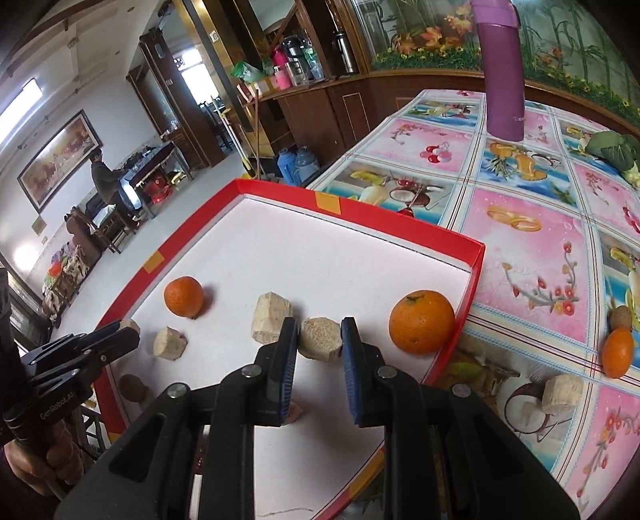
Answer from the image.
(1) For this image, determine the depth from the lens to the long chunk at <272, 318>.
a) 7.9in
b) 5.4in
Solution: b
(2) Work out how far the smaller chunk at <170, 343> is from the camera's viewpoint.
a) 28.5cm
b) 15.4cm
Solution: b
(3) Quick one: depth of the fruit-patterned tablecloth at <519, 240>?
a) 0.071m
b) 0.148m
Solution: b
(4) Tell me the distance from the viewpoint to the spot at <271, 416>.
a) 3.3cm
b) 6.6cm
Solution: b
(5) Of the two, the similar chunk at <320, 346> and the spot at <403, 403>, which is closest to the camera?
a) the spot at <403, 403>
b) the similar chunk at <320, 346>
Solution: a
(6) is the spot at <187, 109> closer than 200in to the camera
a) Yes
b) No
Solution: a
